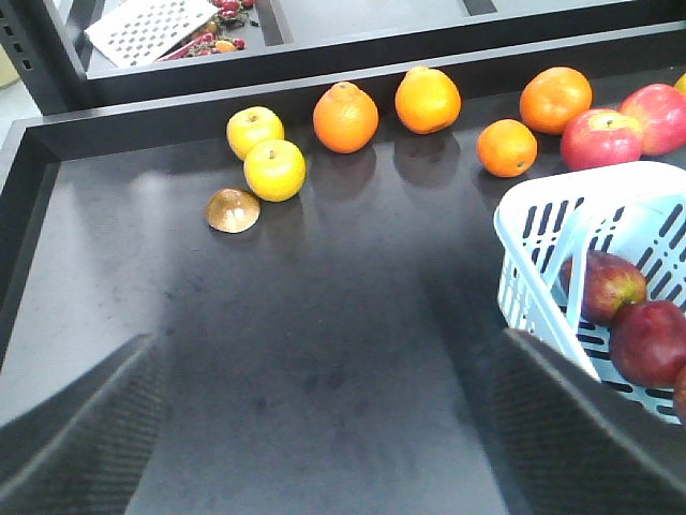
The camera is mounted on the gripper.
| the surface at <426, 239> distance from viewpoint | 65.8 centimeters |
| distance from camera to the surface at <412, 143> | 78.1 centimeters |
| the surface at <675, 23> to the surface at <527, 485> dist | 94.9 centimeters |
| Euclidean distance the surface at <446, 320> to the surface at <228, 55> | 54.6 centimeters |
